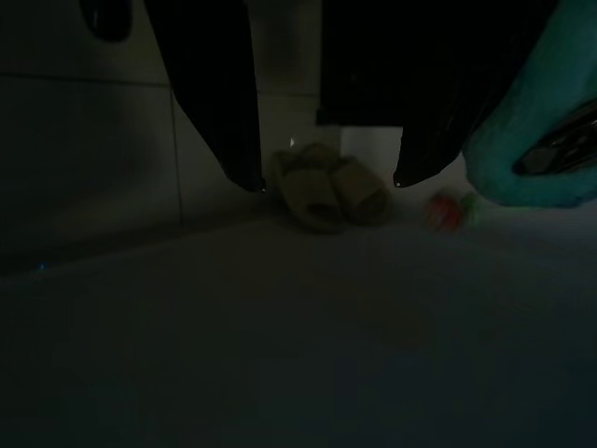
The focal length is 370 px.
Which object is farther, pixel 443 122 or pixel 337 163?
pixel 337 163

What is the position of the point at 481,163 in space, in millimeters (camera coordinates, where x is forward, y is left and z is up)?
(181, -91, 33)

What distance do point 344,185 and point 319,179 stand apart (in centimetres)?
6.3

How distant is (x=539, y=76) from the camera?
6.13 inches

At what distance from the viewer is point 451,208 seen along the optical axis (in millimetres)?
774

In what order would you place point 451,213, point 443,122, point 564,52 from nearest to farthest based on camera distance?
point 443,122
point 564,52
point 451,213

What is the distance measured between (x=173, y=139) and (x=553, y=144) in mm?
688

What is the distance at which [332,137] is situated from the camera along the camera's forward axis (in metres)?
0.949

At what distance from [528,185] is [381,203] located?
0.671 metres

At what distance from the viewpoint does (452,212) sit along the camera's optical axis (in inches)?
30.40

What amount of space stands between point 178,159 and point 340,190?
0.355m

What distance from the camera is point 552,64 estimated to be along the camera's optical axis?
0.499 ft

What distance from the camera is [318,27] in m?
0.921

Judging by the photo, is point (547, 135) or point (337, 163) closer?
point (547, 135)

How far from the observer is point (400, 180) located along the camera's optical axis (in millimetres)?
99

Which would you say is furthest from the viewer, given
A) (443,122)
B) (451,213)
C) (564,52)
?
(451,213)

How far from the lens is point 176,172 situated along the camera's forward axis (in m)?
0.754

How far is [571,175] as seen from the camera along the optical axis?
0.562 feet

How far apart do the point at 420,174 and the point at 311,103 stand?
924mm

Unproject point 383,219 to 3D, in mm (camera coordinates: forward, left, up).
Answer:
(828, -193, 25)

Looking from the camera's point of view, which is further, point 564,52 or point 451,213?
point 451,213

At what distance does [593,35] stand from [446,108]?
126mm

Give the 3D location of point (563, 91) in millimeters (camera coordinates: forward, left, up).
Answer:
(152, -111, 58)
